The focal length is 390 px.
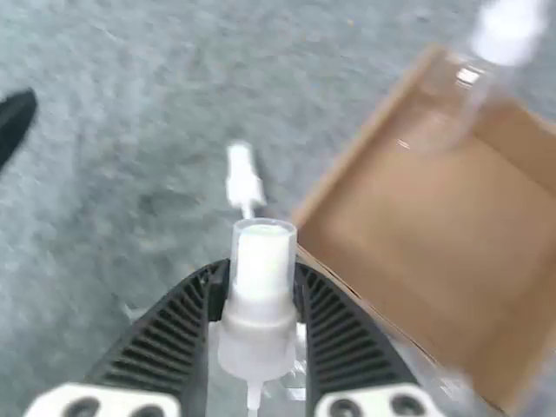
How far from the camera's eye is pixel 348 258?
0.331 meters

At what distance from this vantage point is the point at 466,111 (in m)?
0.335

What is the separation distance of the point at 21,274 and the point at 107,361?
276 mm

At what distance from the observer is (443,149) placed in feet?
1.151

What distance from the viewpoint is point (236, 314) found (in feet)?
0.406

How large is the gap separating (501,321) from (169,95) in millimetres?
339

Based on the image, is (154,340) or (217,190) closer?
(154,340)

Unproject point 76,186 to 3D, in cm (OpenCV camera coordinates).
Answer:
(-17.0, -1.9, 32.0)

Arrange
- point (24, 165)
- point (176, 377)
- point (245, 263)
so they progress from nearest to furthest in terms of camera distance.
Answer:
point (176, 377) → point (245, 263) → point (24, 165)

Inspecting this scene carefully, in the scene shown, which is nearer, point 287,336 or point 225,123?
point 287,336

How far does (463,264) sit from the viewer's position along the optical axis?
331mm

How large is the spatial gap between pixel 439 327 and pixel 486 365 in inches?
1.66

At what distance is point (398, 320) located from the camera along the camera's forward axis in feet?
1.061

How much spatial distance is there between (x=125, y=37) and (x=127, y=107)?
72 mm

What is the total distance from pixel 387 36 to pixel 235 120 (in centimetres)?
17.1

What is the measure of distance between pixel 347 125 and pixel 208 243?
0.526 ft

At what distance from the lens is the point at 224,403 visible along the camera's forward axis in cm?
28.7

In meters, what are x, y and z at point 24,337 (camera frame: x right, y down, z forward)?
(-0.196, 0.096, 0.295)

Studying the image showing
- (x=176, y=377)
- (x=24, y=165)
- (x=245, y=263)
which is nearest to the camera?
(x=176, y=377)

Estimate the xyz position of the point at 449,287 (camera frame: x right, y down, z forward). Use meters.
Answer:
(0.137, 0.065, 0.327)

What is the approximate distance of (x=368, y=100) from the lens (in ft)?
1.178

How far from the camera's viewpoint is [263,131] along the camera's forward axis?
344 mm

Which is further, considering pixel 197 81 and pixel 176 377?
pixel 197 81
